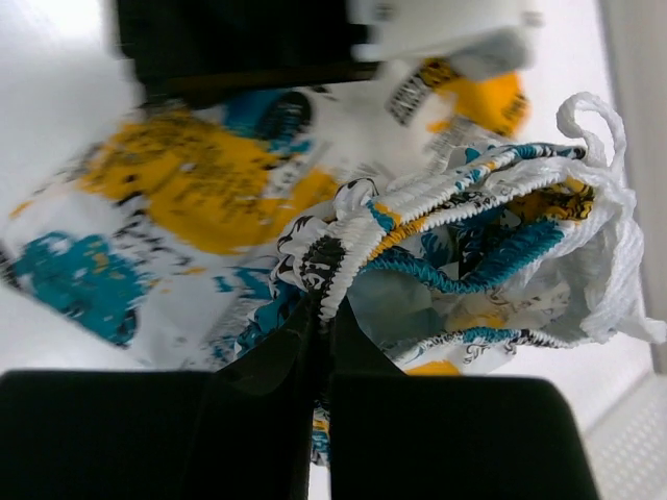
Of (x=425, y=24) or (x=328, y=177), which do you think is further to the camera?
(x=328, y=177)

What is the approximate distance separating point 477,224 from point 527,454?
0.491 ft

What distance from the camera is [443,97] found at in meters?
0.305

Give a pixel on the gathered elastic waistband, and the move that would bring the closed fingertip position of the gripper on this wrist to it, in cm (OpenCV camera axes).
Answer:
(344, 245), offset (0.6, -2.0, -2.5)

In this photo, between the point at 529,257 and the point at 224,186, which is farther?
the point at 224,186

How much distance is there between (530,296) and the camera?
17.4cm

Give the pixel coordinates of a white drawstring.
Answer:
(619, 133)

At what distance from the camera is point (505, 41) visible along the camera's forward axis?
16.3 cm

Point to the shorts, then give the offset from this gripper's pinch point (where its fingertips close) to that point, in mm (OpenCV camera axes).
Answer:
(199, 177), offset (-80, -61, 97)

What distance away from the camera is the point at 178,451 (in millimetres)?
30

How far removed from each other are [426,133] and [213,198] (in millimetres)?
163

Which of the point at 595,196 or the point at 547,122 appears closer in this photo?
the point at 595,196

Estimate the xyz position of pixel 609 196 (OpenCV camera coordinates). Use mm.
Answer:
(99, -19, 150)

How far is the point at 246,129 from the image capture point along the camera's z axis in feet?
0.825

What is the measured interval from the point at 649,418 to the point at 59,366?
22.19 inches

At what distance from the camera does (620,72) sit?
391 mm

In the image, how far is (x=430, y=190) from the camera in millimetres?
130

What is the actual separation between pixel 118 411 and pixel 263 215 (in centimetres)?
23.9

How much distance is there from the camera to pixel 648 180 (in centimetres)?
43.7

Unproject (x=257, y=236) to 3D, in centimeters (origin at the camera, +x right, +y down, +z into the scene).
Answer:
(-5.5, -0.7, 26.7)
